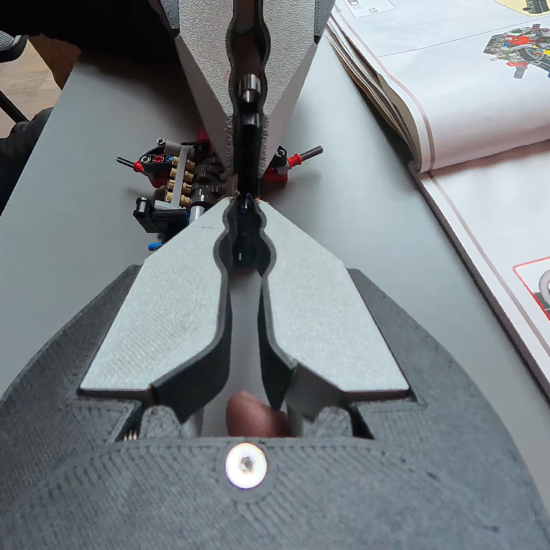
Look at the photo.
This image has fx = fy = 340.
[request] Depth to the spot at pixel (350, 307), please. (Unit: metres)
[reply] 0.086 metres
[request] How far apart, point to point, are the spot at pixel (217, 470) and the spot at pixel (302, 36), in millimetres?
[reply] 161 millimetres
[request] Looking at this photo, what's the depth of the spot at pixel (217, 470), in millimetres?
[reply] 53 millimetres
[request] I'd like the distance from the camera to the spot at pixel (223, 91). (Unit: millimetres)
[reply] 134 millimetres
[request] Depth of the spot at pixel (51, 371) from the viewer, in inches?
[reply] 2.6 inches
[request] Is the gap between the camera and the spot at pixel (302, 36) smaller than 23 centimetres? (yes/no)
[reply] yes
